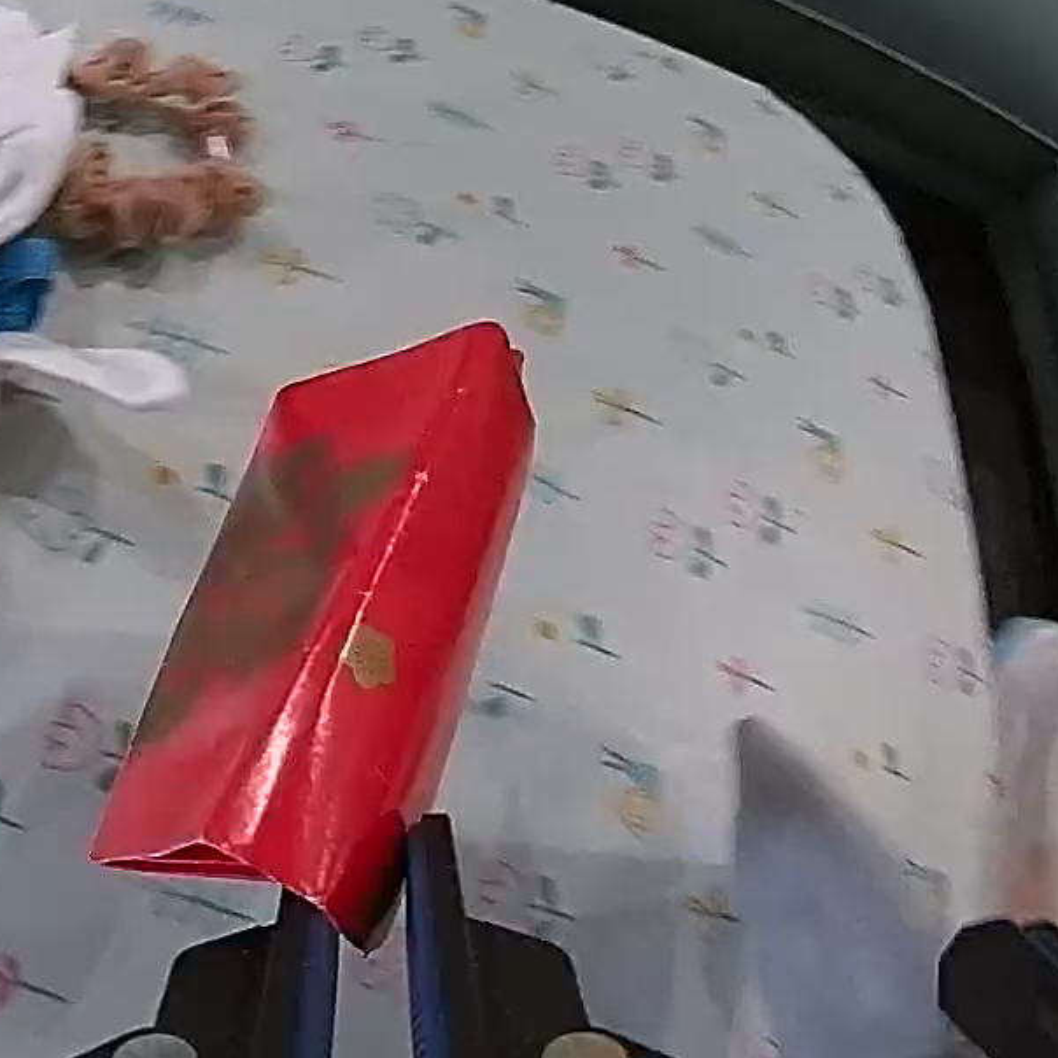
### With two side-by-side cameras at this spot, which would have the bigger pixel offset between views: the red paper package or the brown scrunchie?
the red paper package

### If paint floods the photo upward from the bottom, does the red paper package stay clear of it longer than the brown scrunchie?
no

### If you covered the half of the photo that doesn't show the brown scrunchie, which half would stay visible, left or right?
left

### If this photo were converted to a disparity image with closer points shown lighter, which would be lighter, the red paper package or the brown scrunchie?
the red paper package

### Where would the brown scrunchie land, top or bottom, once the image is given a quarter-turn clockwise?
top

### In standard image coordinates, is the x value of the red paper package less than half the image width?
yes

